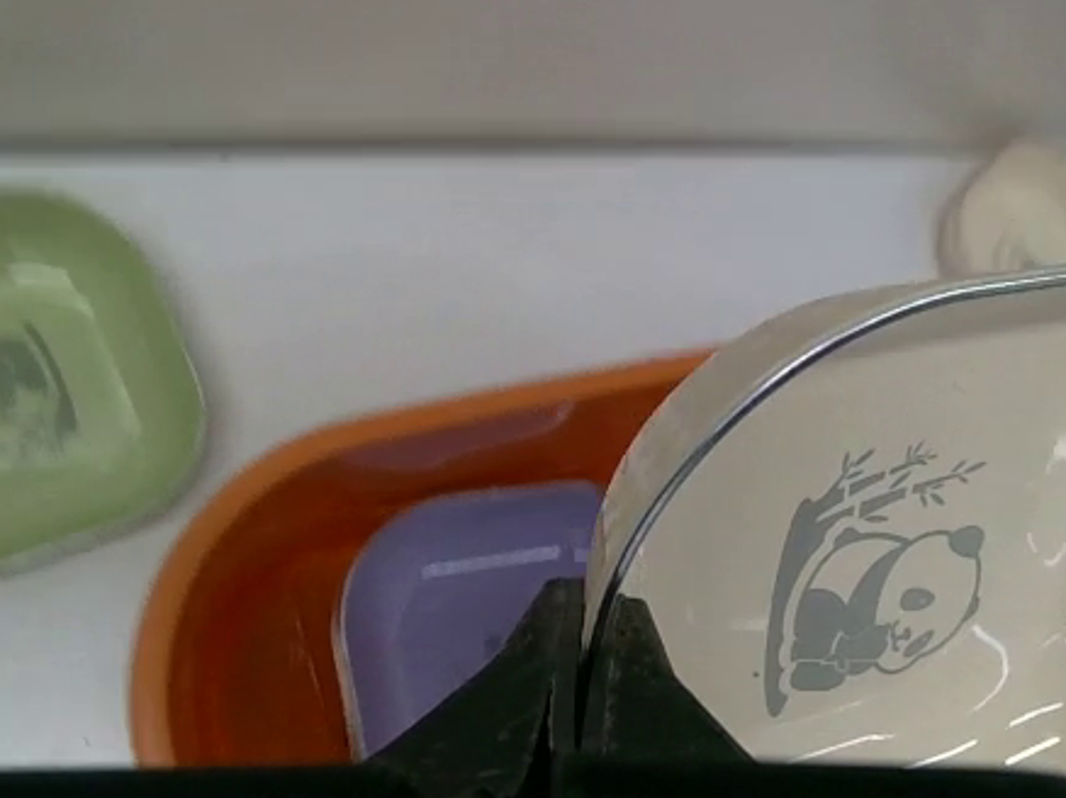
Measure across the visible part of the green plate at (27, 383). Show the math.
Actual span ≈ 14.3 cm
Edge pixels: (30, 193), (30, 560)
Span in the image = 560 − 193 = 367 px
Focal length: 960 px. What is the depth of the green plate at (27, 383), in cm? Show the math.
Depth = focal length × actual span / span in the image = 960 × 14.3 / 367 = 37.4 cm
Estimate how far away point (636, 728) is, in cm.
8.8
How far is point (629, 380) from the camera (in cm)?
30.8
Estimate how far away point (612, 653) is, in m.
0.111
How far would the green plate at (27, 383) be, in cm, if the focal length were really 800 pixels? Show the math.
Depth = focal length × actual span / span in the image = 800 × 14.3 / 367 = 31.2 cm
